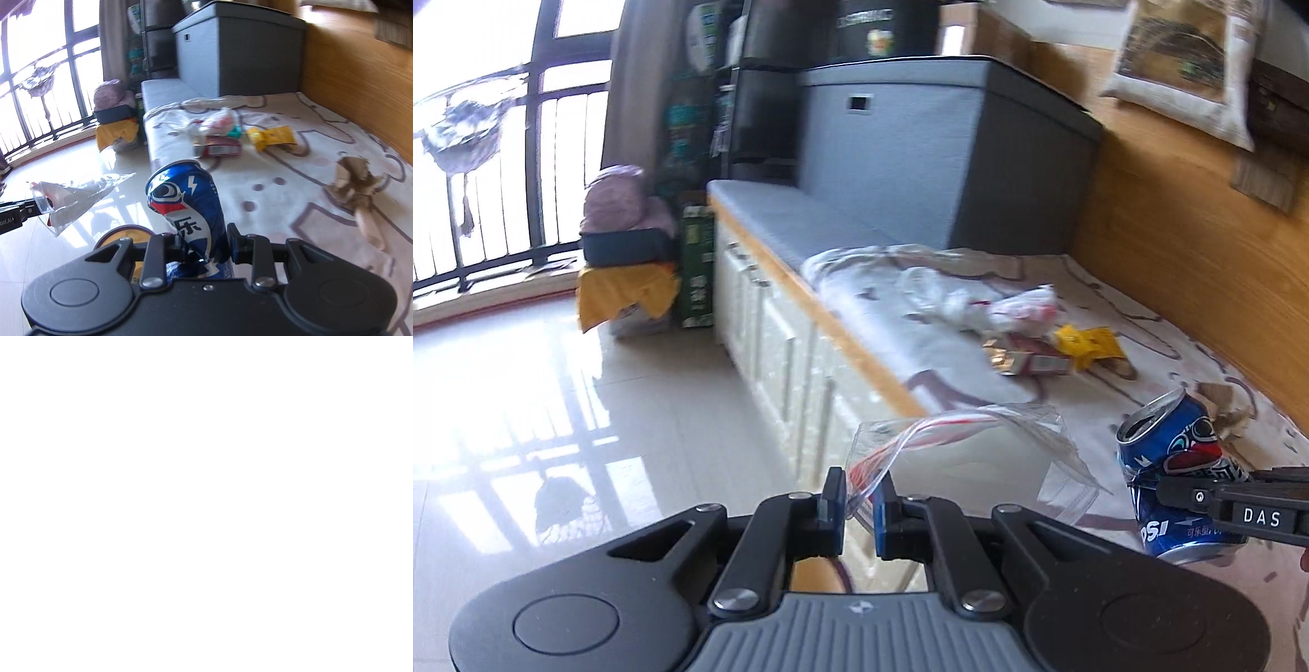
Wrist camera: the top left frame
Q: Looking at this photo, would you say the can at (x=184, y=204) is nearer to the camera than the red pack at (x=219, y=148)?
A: yes
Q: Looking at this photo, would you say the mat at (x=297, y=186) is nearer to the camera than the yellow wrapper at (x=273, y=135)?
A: yes
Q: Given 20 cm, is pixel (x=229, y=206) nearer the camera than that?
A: no
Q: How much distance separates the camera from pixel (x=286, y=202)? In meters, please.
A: 0.272
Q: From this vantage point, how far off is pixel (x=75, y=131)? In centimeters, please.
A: 166.6
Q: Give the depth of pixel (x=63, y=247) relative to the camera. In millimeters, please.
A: 766
